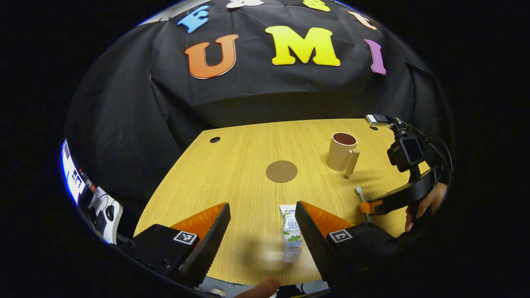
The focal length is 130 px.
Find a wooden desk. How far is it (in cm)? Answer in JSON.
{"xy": [239, 165], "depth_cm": 37.0}
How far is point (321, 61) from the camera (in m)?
0.435
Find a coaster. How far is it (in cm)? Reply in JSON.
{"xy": [282, 171], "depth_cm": 32.7}
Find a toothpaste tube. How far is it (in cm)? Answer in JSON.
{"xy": [292, 238], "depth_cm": 18.1}
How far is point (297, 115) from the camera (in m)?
0.595
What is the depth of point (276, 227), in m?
0.214
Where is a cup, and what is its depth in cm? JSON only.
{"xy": [343, 146], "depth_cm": 26.2}
